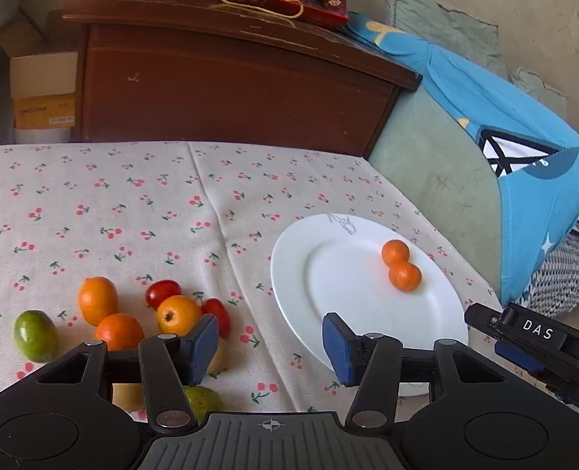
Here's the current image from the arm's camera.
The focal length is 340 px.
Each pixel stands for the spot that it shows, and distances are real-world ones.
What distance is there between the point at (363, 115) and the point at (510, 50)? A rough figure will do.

92 centimetres or so.

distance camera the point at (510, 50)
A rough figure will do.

87 centimetres.

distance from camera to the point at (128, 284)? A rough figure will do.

23 centimetres or so.

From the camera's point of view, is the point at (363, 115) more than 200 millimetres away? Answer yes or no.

yes

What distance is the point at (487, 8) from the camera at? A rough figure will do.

Somewhere near 75 centimetres.

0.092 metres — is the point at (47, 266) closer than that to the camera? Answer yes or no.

no

